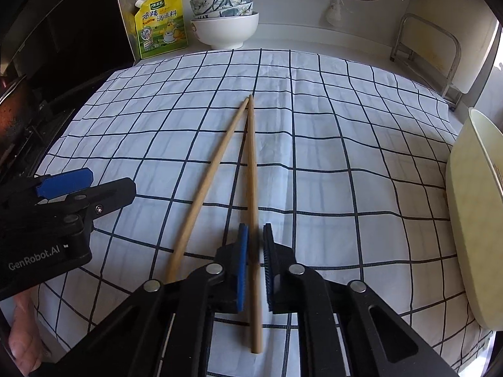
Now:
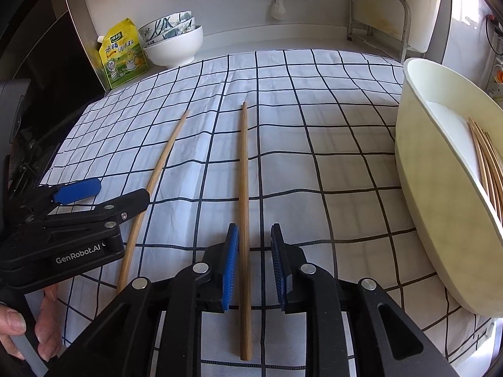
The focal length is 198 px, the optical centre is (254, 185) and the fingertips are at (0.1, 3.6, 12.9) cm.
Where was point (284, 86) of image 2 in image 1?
[351, 99]
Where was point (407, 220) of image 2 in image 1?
[450, 248]
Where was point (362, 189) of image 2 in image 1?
[414, 217]
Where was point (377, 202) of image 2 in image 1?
[427, 231]
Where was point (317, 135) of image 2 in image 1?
[391, 160]
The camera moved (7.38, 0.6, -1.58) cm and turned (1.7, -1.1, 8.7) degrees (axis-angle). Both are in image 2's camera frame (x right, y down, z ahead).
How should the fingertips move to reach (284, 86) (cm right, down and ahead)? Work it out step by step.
In image 1: (351, 99)
Lens distortion: too large to triangulate
Depth: about 23.4 cm
Right of the camera: about 3.9 cm
Down from the camera: about -13.1 cm
Offset = (right, down, depth) - fingertips = (3.9, -13.1, 23.4) - (0.1, 3.6, 12.9) = (3.8, -16.7, 10.5) cm
Would the fingertips close on that exact spot? no
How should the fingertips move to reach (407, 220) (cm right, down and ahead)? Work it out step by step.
In image 1: (450, 248)
Lens distortion: too large to triangulate
Depth: about 11.5 cm
Right of the camera: about 11.7 cm
Down from the camera: about 2.6 cm
Offset = (right, down, depth) - fingertips = (11.7, 2.6, 11.5) - (0.1, 3.6, 12.9) = (11.6, -1.0, -1.4) cm
Would the fingertips close on that exact spot? no
